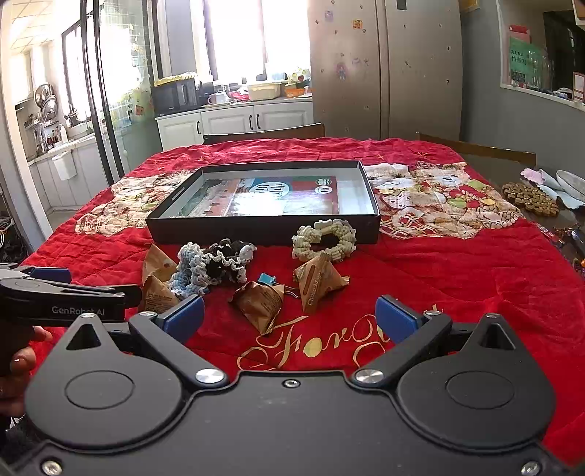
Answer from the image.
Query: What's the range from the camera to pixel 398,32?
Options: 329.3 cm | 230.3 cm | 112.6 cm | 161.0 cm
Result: 112.6 cm
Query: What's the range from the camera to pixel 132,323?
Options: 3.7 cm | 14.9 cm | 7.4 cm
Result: 7.4 cm
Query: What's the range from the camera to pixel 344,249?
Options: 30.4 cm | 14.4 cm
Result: 30.4 cm
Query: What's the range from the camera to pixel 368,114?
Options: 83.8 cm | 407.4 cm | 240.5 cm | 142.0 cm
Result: 142.0 cm
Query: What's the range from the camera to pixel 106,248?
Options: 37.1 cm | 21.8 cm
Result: 37.1 cm
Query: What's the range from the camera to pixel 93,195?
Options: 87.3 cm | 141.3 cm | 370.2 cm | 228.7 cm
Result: 228.7 cm
